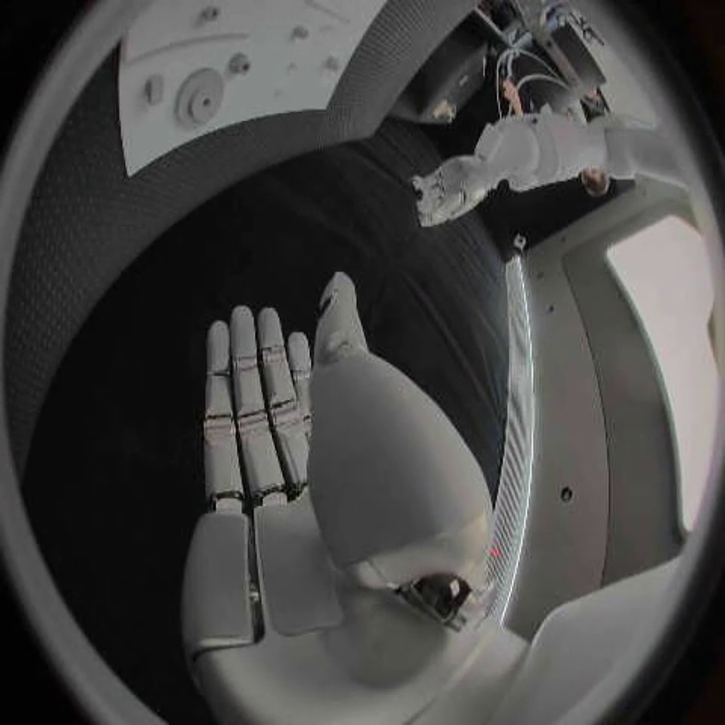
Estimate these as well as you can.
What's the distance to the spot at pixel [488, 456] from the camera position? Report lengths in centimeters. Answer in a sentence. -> The spot at pixel [488, 456] has a depth from the camera of 91.1cm.
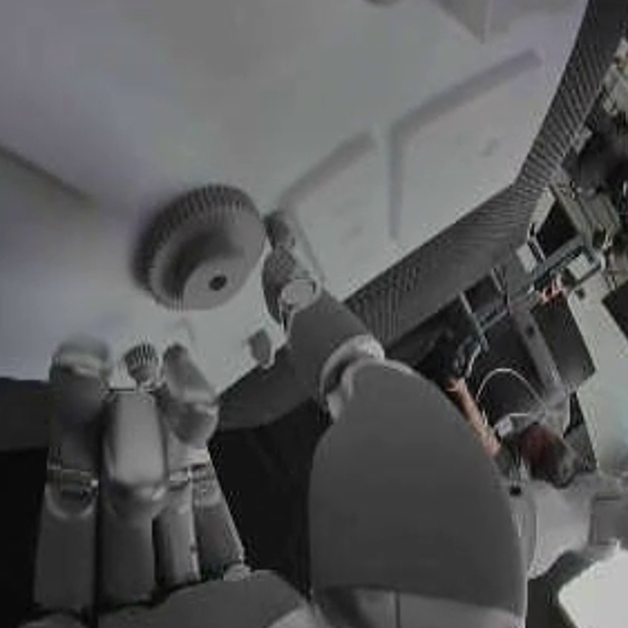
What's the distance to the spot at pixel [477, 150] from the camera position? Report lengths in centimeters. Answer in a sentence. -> The spot at pixel [477, 150] has a depth from the camera of 19.5cm.
